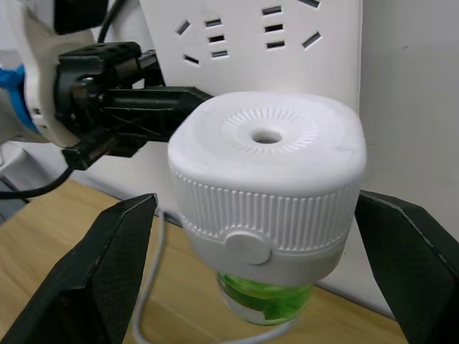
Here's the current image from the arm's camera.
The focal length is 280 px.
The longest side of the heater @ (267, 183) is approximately 3.6 inches.
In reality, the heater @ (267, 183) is 2.0 inches wide.
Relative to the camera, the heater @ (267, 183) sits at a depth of 2.6 inches.
